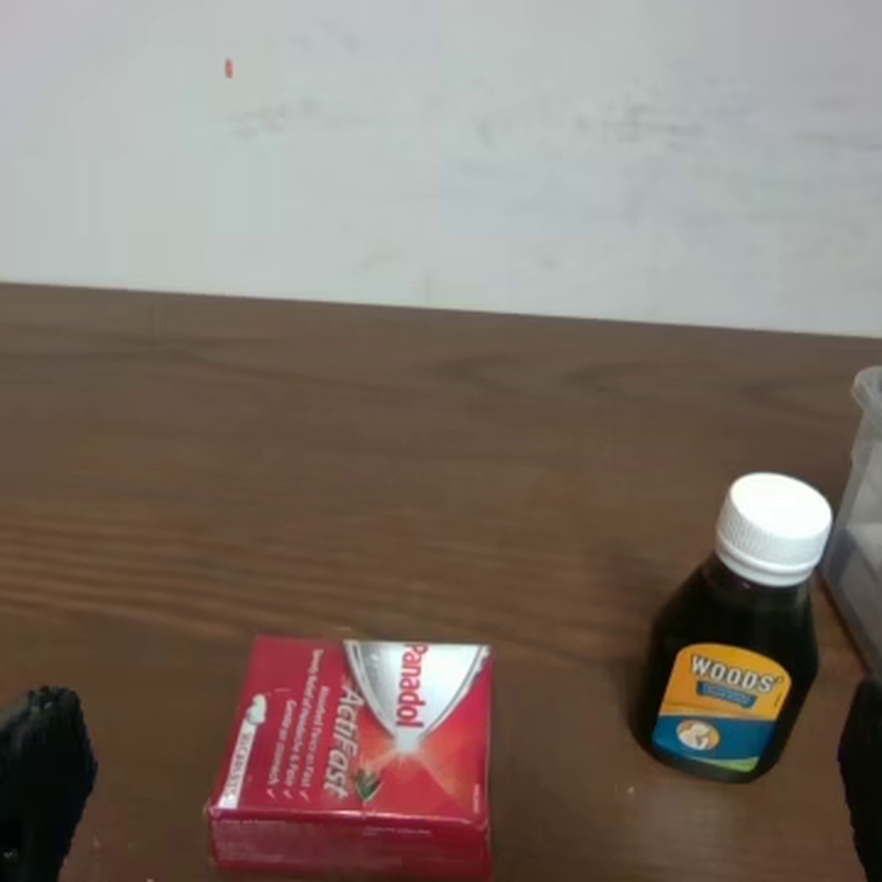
Question: How wide must the gripper open to fit around the white cap?
A) 0.7 cm
B) 2.9 cm
C) 1.4 cm
D) 5.8 cm
Answer: B)

Question: What distance is the white cap from the camera at?
A) 12.8 cm
B) 41.0 cm
C) 7.1 cm
D) 22.9 cm
Answer: D)

Question: How wide should I open the fingers to get around the bottle?
A) 50.1 cm
B) 23.0 cm
C) 4.8 cm
D) 10.5 cm
Answer: C)

